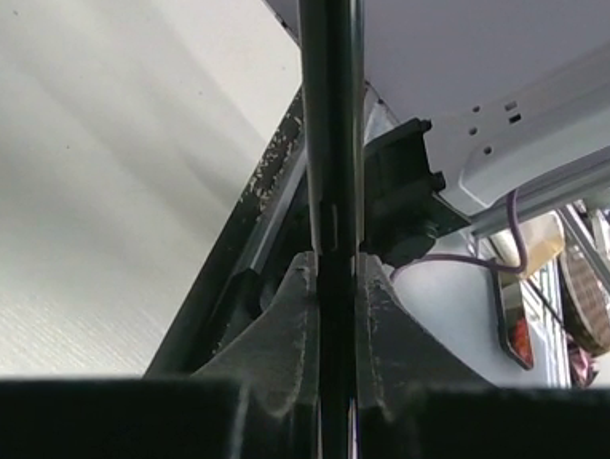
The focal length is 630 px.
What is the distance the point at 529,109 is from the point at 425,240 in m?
0.12

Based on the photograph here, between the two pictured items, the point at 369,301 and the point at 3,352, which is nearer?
the point at 369,301

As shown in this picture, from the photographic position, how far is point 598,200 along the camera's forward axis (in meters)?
1.37

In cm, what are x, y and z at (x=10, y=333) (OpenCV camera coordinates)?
(-14.7, 5.1, 32.4)

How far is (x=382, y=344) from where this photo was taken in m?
0.09

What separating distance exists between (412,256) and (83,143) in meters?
0.24

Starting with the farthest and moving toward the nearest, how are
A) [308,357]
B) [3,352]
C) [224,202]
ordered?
[224,202]
[3,352]
[308,357]

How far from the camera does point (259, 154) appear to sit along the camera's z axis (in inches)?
21.36

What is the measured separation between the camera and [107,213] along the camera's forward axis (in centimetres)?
39.4

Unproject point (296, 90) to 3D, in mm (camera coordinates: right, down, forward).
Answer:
(-8, -143, 628)

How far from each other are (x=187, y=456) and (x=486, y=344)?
75.8 cm

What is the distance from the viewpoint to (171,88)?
0.48 metres

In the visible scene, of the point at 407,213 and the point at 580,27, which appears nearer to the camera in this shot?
the point at 407,213

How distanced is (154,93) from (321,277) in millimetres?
387

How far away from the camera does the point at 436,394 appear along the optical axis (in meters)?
0.03

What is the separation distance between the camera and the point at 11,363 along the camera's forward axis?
1.045ft

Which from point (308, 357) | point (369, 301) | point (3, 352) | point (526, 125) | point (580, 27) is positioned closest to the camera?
point (308, 357)

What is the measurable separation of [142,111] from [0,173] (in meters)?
0.12

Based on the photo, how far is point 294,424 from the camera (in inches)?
1.67

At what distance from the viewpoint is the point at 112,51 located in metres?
0.45

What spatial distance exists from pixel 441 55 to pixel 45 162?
0.49 metres

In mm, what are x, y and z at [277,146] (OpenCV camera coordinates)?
(-25, -77, 568)

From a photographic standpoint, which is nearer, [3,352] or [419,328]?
[419,328]
